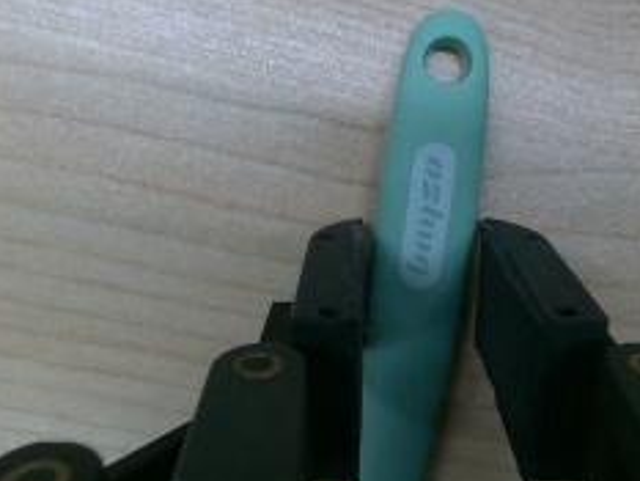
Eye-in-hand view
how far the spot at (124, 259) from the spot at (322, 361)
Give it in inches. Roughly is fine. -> 2
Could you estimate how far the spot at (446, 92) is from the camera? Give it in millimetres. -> 87
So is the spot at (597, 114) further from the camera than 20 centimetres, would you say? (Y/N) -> N.
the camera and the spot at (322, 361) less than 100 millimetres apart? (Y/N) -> Y.
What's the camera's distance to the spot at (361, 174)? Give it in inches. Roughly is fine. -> 4
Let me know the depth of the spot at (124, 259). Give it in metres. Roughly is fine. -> 0.12
